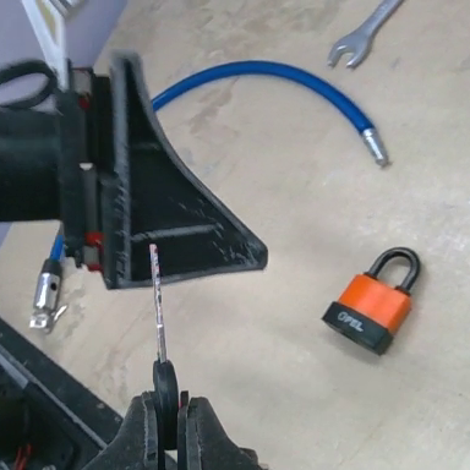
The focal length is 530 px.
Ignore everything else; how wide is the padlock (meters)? 0.042 meters
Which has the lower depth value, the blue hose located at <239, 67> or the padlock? the padlock
